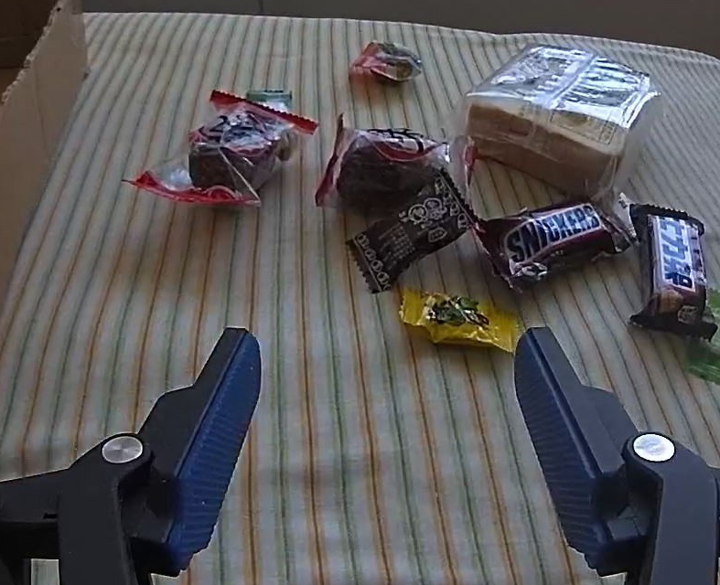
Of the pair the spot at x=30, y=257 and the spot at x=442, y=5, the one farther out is the spot at x=442, y=5.
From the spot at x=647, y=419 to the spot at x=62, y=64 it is 30 cm.
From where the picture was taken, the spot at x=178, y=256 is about 22 cm away.
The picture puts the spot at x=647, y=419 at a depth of 19 cm.
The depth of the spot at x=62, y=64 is 23 cm.
